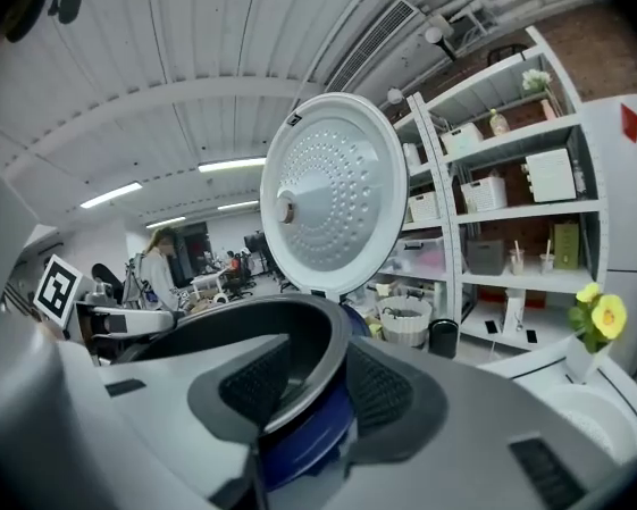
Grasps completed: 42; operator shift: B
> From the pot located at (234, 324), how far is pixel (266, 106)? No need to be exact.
Looks like 254 centimeters.
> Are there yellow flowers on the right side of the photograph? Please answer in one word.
Yes
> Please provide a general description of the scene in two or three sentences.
The photograph shows a spacious indoor workspace with a white ceiling, seen through a wide-angle lens. A blue appliance with a dark inner pot stands in the foreground, while white shelving holding baskets and containers rises behind it. A person with long hair is visible in the background on the left.
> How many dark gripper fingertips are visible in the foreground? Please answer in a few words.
Two gripper fingertips.
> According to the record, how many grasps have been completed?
A total of 42 grasps have been completed.
